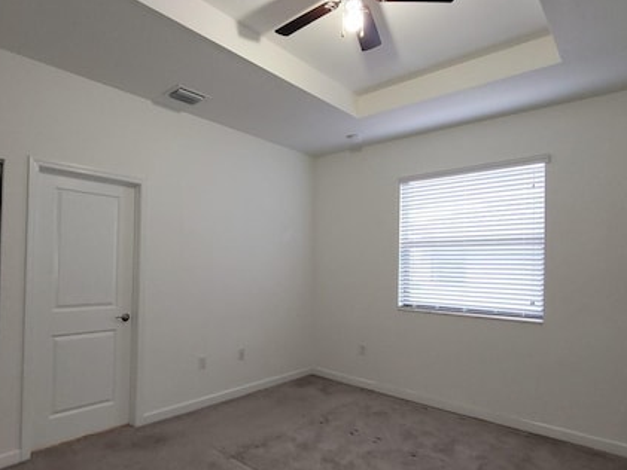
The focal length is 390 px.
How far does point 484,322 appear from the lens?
3.84 metres

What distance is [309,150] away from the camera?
498 centimetres

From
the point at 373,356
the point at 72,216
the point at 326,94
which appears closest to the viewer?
the point at 72,216

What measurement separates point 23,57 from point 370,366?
14.1ft

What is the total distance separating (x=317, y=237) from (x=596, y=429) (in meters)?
3.24

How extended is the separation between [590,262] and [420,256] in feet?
4.68

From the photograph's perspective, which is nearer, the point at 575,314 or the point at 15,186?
the point at 15,186

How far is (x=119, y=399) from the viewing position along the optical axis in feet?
10.2

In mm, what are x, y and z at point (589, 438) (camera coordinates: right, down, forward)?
(2156, 1627, 3264)

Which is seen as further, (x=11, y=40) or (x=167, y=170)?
(x=167, y=170)

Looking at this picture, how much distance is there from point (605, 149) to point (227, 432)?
3.82 meters

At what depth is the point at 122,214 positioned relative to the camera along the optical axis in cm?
322

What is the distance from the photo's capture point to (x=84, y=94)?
2.94 metres

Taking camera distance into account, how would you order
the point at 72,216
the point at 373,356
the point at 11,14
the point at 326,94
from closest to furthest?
the point at 11,14
the point at 72,216
the point at 326,94
the point at 373,356

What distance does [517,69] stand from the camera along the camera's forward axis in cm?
308

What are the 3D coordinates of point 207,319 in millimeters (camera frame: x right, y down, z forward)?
(-1077, 851, 3770)

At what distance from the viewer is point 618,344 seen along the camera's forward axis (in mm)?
3246

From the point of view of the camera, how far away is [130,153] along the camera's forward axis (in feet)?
10.6

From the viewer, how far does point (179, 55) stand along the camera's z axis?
2663 millimetres

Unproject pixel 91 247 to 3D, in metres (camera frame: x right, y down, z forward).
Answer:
(-1.83, 0.11, 3.01)

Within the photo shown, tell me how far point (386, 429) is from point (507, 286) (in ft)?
5.59

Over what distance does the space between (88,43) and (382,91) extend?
7.98ft
